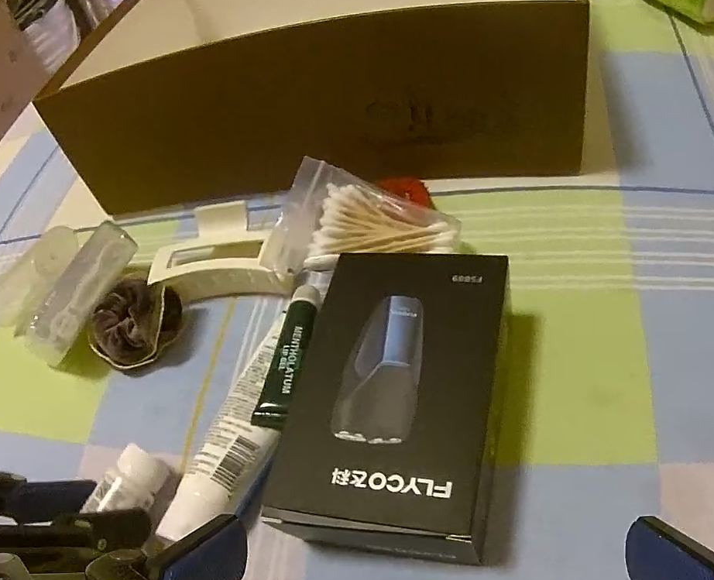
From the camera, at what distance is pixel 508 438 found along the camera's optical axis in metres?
0.231

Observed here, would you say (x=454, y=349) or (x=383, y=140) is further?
(x=383, y=140)

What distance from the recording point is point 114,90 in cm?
30.2

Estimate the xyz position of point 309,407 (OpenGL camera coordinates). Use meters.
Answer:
(-0.019, -0.046, -0.220)

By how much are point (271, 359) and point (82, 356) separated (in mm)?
139

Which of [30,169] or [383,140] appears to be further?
[30,169]

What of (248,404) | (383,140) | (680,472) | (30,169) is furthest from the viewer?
(30,169)

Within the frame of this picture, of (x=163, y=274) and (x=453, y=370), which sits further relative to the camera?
(x=163, y=274)

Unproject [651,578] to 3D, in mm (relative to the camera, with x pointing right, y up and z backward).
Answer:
(58, -56, -91)

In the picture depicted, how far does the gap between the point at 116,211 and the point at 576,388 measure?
331 millimetres

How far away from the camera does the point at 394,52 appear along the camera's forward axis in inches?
10.68

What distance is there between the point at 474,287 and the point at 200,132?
195mm

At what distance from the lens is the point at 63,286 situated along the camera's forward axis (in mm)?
297

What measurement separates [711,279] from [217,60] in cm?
28.5

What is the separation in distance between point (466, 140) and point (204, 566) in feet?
0.888

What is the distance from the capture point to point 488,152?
31.6cm

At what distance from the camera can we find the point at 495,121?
29.7cm

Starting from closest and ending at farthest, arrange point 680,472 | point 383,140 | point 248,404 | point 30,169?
point 680,472
point 248,404
point 383,140
point 30,169

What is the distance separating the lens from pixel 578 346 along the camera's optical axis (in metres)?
0.250

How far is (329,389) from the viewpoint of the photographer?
223 mm

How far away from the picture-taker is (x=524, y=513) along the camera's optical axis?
21.0 cm

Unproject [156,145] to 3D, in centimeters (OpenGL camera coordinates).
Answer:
(-12.8, 9.4, -33.7)
